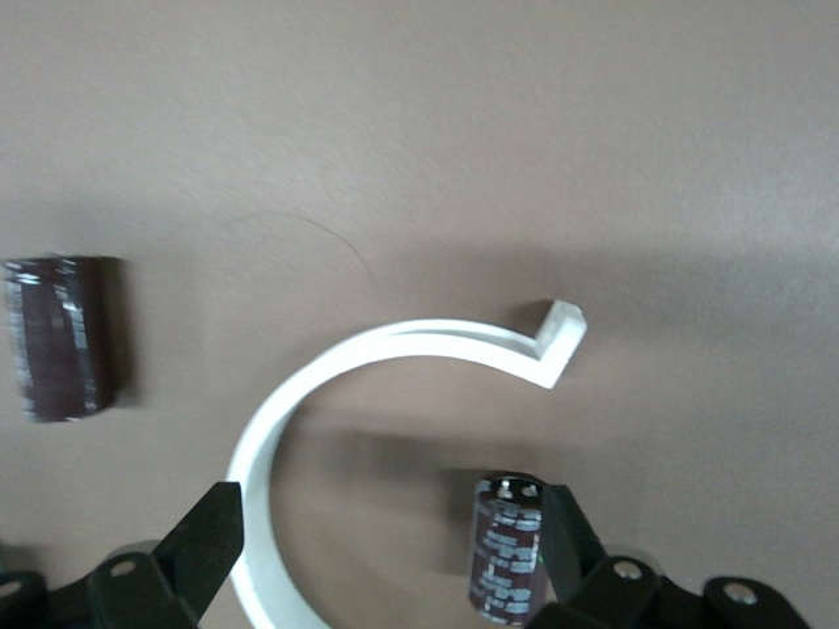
Query: Should the end effector go left or right so it's aligned with the dark brown cylindrical capacitor at 54,294? Return JSON.
Result: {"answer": "left"}
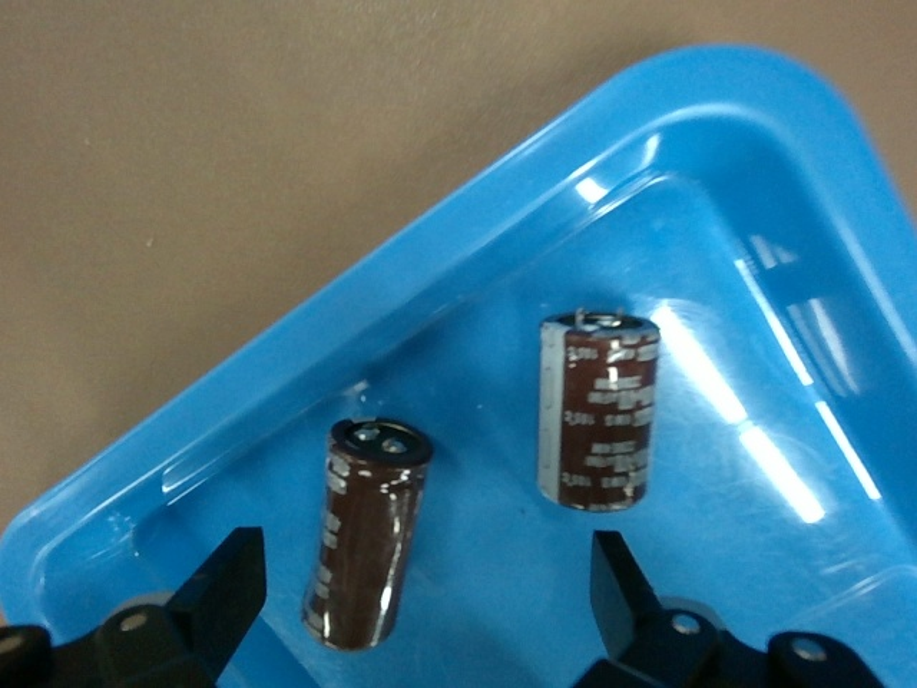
Query: Should the end effector go left or right so it's aligned with the dark brown cylindrical capacitor at 377,457? Return JSON.
Result: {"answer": "left"}
